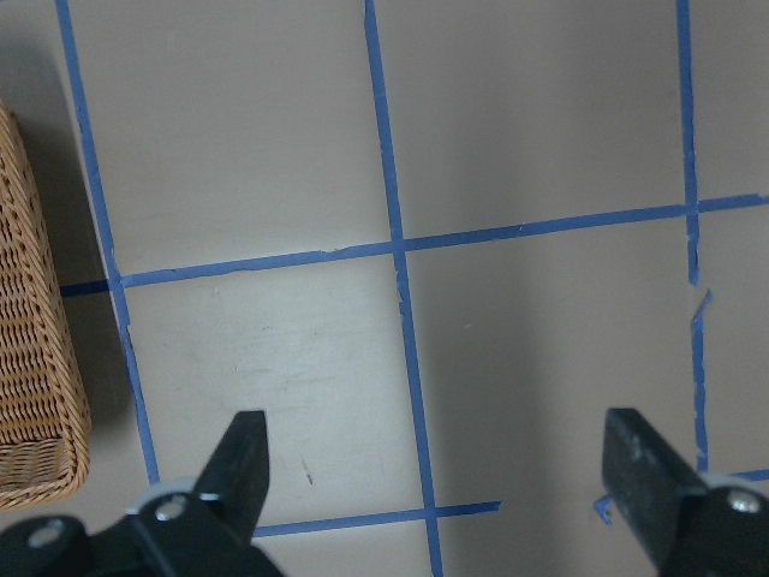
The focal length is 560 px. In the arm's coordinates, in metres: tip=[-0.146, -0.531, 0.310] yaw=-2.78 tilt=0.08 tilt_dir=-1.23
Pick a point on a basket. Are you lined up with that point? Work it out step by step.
Basket: pixel (43, 405)
Spot straight below the gripper: (416, 287)
Gap right in the image ≈ -0.310 m
Gap up in the image ≈ -0.093 m
Image right, in the arm's axes = (cos(yaw), sin(yaw)) = (cos(-2.78), sin(-2.78)) = (-0.935, -0.354)
Image up, in the arm's axes = (-sin(yaw), cos(yaw)) = (0.354, -0.935)
Move = gap right · image right + gap up · image up = -0.310 · (-0.935, -0.354) + (-0.093) · (0.354, -0.935) = (0.257, 0.197) m
Target = tip + move = (-0.146, -0.531) + (0.257, 0.197) = (0.111, -0.334) m
Length of the move = √(0.257² + 0.197²) = 0.324 m
Lined up (within 0.02 m)? 0.324 ≥ 0.02, so no
